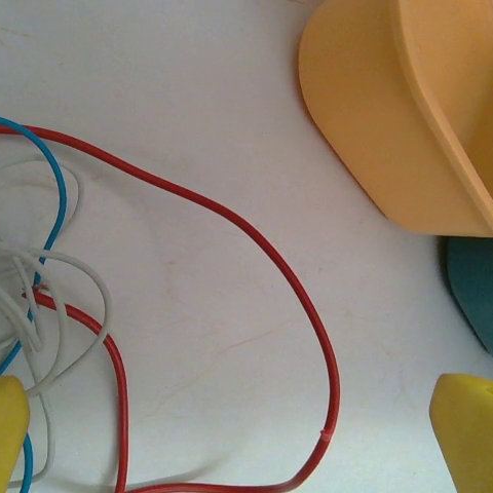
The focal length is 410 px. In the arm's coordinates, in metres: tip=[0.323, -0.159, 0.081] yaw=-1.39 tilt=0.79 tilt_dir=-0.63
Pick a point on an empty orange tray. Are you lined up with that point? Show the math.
Empty orange tray: pixel (426, 114)
Going straight down, the gripper lands at: (125, 353)
Error right in the picture ≈ 0.087 m
Error up in the picture ≈ 0.085 m
Picture right, in the arm's axes = (cos(yaw), sin(yaw)) = (cos(-1.39), sin(-1.39)) = (0.180, -0.984)
Picture up, in the arm's axes = (-sin(yaw), cos(yaw)) = (0.984, 0.180)
Move = error right × picture right + error up × picture up = 0.087 × (0.180, -0.984) + 0.085 × (0.984, 0.180) = (0.099, -0.070) m
Goal = tip + move = (0.323, -0.159) + (0.099, -0.070) = (0.422, -0.229) m
Distance to move = √(0.099² + (-0.070)²) = 0.121 m
Lined up (within 0.02 m)? 0.121 ≥ 0.02, so no
